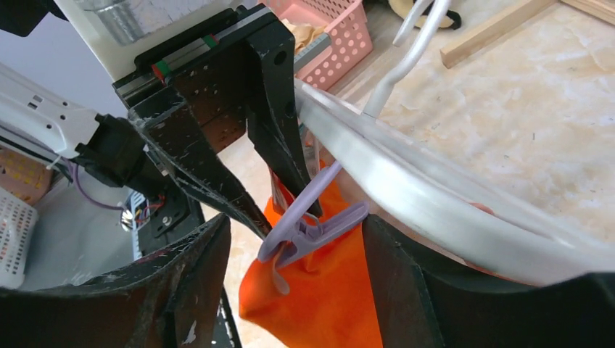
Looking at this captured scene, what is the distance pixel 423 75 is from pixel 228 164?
30.4 centimetres

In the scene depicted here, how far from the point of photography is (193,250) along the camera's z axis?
97 mm

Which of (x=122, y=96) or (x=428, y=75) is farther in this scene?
(x=428, y=75)

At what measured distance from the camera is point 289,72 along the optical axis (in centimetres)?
15.3

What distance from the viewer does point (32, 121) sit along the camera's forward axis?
1.194ft

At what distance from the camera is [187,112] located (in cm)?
12.7

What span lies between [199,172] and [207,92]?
3.9 cm

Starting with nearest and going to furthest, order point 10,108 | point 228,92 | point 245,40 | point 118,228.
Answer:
point 245,40 < point 228,92 < point 10,108 < point 118,228

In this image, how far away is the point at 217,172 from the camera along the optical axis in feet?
0.512

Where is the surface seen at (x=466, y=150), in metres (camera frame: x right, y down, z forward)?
(0.161, -0.026, 0.317)

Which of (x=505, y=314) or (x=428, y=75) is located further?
(x=428, y=75)

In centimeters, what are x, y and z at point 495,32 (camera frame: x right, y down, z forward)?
(21.5, -16.5, 35.5)

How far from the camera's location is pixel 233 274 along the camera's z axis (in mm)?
384

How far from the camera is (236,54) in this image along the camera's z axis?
141 mm

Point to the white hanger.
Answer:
(435, 190)

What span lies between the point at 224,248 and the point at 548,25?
411mm

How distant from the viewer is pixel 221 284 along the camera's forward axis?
0.130 meters

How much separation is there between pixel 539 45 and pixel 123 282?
0.425m
